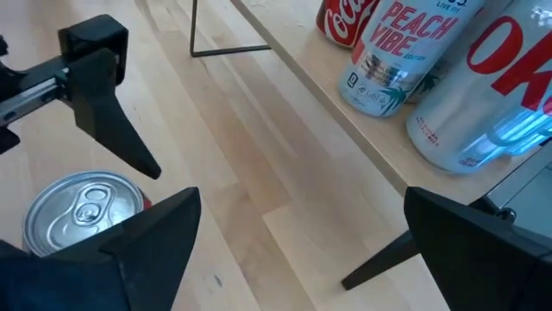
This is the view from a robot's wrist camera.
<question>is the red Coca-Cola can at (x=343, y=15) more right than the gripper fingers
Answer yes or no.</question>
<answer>yes</answer>
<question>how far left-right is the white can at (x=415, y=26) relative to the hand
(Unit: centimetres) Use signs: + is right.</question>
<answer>+7.7</answer>
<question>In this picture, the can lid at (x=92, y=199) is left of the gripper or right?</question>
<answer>left</answer>
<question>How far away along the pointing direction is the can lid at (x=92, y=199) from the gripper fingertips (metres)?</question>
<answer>0.034</answer>
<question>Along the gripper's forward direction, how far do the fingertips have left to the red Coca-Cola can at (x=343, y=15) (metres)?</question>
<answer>0.197</answer>
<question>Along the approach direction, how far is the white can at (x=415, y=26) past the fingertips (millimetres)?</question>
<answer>95</answer>
